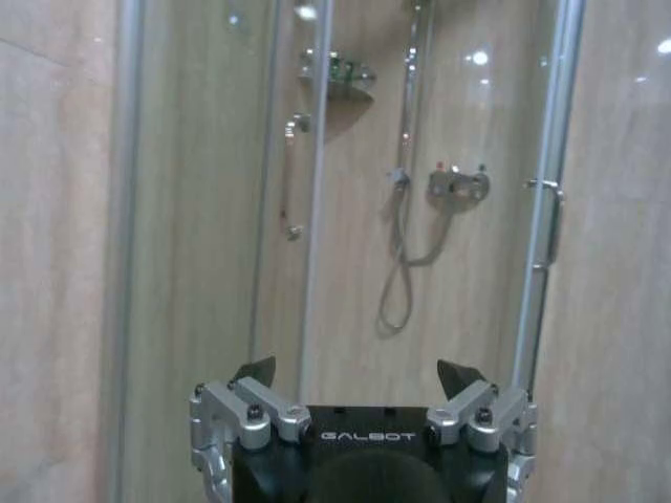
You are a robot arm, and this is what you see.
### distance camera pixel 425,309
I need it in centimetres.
around 126.6 centimetres

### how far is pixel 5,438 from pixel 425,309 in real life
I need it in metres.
around 1.128 metres

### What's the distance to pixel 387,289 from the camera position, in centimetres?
around 132.2 centimetres

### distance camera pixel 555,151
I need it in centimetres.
around 75.8 centimetres

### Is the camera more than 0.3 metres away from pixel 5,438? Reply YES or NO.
YES

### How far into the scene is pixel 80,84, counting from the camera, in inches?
around 25.7 inches

